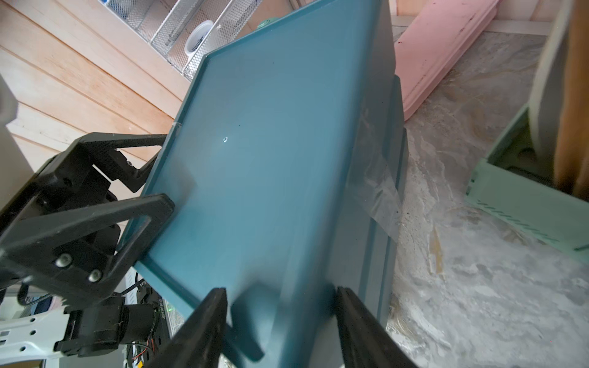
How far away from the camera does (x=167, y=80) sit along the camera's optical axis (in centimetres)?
50.5

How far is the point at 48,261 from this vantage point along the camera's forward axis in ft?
0.36

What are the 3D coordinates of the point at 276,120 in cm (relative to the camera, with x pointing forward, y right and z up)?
(13.0, -0.4, 3.6)

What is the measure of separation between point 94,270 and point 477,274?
33.3 cm

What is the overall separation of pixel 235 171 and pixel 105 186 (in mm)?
142

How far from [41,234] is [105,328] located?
343 mm

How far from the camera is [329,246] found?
82 millimetres

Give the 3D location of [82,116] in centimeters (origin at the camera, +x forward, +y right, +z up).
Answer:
(45.5, -44.4, 13.6)

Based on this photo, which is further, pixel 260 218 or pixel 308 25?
pixel 308 25

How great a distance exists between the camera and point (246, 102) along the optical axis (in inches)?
6.12

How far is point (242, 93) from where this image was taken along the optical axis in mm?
164

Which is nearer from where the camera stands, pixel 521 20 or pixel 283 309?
pixel 283 309

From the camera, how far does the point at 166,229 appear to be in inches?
5.79

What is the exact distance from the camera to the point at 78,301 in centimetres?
12.8

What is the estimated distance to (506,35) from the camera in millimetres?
278

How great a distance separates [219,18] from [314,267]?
47.4 centimetres

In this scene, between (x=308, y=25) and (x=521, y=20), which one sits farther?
(x=521, y=20)
